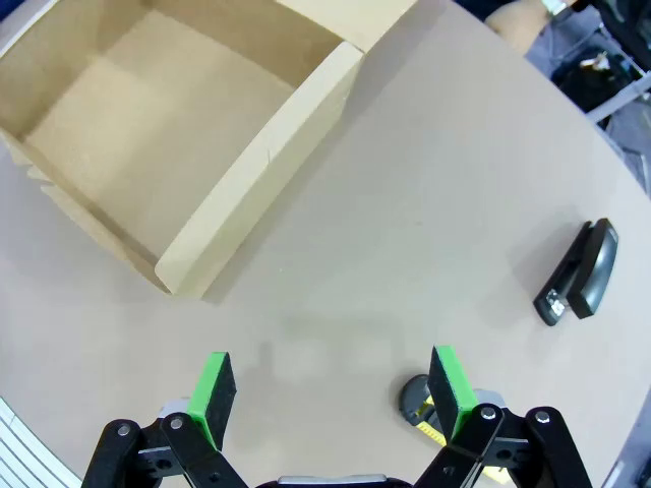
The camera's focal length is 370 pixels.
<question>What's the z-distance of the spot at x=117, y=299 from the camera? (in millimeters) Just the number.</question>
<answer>240</answer>
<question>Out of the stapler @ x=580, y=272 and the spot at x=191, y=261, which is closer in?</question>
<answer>spot at x=191, y=261</answer>
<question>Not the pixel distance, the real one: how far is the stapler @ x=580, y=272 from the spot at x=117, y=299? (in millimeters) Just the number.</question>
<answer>369</answer>
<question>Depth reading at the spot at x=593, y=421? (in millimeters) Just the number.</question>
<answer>285</answer>
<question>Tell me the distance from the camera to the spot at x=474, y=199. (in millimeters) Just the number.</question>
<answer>295</answer>
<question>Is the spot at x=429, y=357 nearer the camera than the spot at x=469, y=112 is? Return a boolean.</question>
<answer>True</answer>
